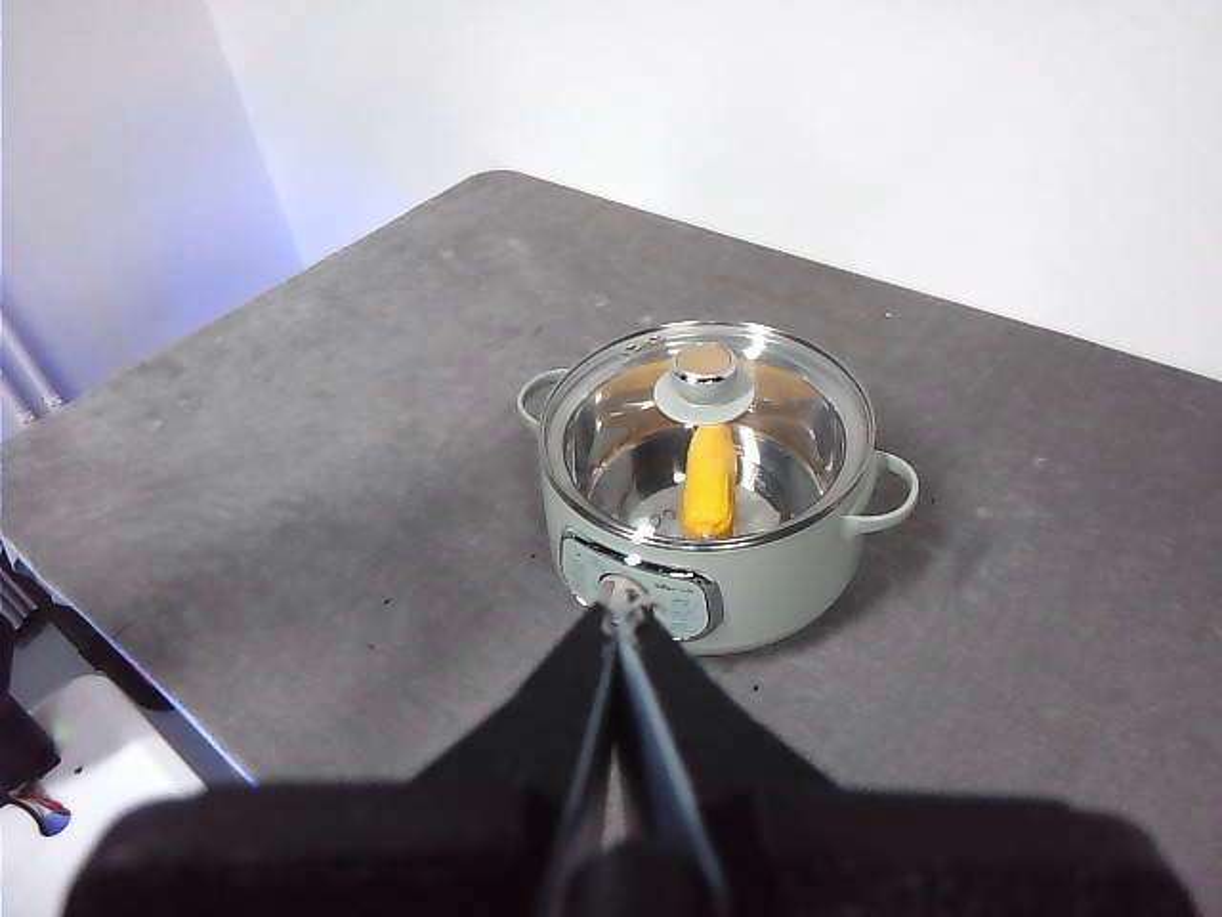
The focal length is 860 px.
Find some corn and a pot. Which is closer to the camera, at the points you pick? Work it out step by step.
Corn: pixel (707, 484), depth ≈ 62.9 cm
Pot: pixel (716, 545), depth ≈ 53.8 cm
Comparison: 53.8 < 62.9
Answer: pot
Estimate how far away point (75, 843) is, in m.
0.560
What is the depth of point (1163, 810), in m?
0.534
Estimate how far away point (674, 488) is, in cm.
72.1
